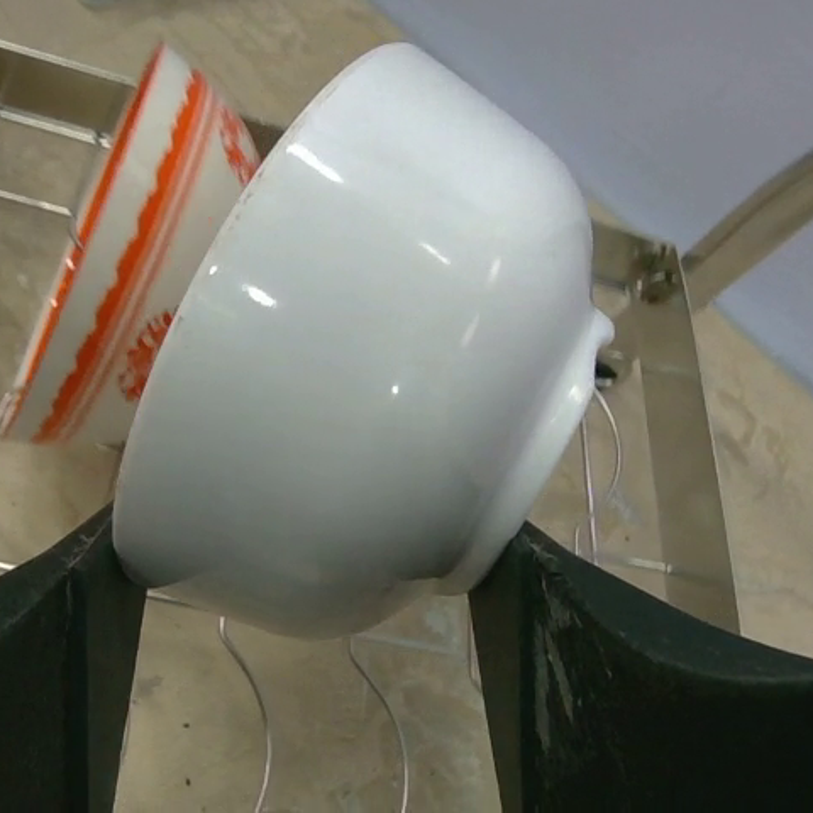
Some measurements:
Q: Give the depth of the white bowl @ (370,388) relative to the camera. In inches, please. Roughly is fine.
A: 4 in
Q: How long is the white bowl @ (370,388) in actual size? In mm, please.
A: 87 mm
